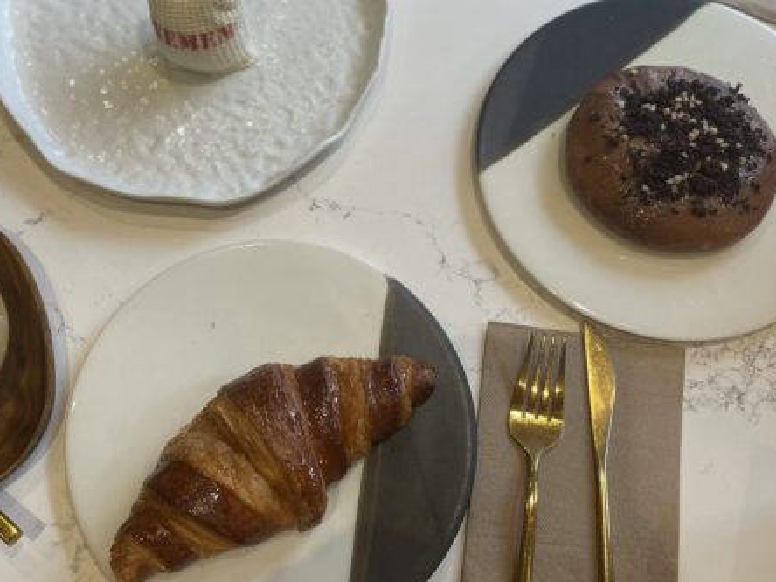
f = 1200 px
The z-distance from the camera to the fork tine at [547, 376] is 56.4 cm.
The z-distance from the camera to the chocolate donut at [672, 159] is 57.8 cm.
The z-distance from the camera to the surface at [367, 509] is 53.8 cm.
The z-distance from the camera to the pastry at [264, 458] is 50.8 cm.
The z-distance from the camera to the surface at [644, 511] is 54.6 cm.
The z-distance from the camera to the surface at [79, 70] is 63.7 cm.
